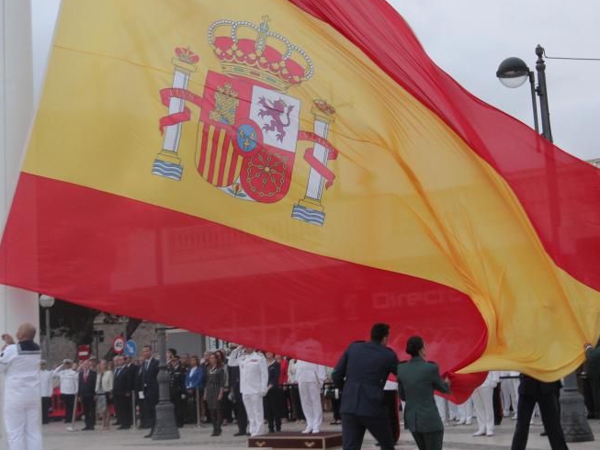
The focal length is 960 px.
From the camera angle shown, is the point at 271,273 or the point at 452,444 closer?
the point at 271,273

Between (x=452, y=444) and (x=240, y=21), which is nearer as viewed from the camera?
(x=240, y=21)

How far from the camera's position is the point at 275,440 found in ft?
51.3

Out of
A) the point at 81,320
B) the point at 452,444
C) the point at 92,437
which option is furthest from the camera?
the point at 81,320

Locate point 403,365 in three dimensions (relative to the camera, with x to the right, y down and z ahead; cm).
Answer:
(104, 142, 972)

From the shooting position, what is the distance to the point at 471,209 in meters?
10.7

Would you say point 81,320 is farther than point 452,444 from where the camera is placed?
Yes

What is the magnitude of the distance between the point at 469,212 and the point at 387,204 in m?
0.93

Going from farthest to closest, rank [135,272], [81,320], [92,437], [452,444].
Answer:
[81,320]
[92,437]
[452,444]
[135,272]

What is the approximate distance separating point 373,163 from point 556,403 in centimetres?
363

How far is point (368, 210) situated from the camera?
10478 millimetres

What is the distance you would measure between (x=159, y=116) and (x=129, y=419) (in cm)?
1773

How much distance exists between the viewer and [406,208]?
10.6m

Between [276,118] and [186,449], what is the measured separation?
6300mm

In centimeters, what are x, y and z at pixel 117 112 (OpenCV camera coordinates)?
(-189, -116, 985)

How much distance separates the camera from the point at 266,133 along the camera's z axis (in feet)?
34.0

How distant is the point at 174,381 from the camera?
24.7 meters

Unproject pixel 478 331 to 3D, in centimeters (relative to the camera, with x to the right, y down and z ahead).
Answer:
(187, 111, 1016)

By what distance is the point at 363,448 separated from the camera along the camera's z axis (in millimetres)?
16193

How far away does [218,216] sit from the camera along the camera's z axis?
10.0m

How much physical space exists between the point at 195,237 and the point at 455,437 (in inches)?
378

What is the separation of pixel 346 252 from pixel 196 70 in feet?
8.31

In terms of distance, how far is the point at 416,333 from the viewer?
33.7ft
